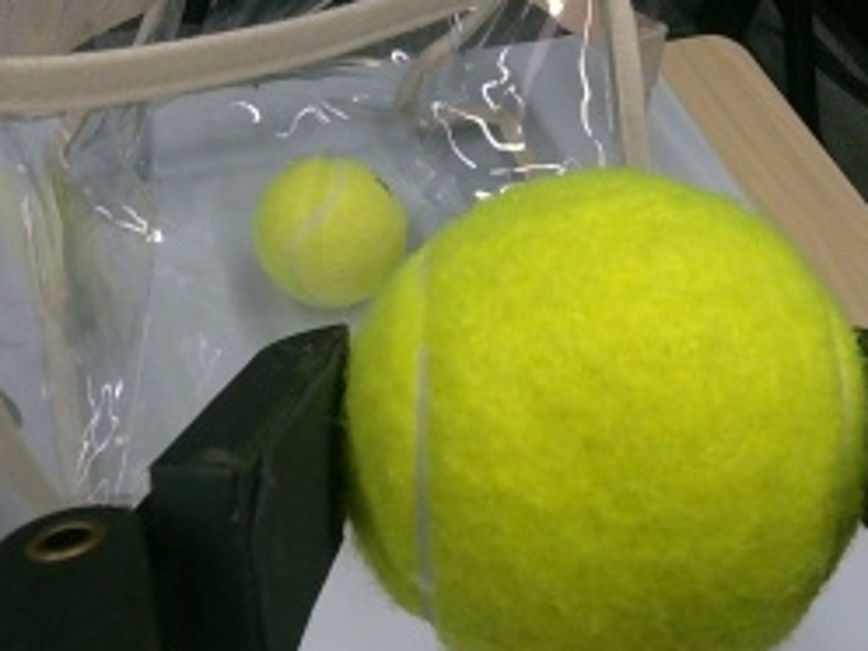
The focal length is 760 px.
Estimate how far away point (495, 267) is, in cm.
8.0
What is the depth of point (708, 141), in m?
0.496
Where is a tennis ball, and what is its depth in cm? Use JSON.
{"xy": [610, 393], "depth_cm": 7.2}
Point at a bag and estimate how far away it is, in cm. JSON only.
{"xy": [89, 64], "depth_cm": 14.3}
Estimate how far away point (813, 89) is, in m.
1.398
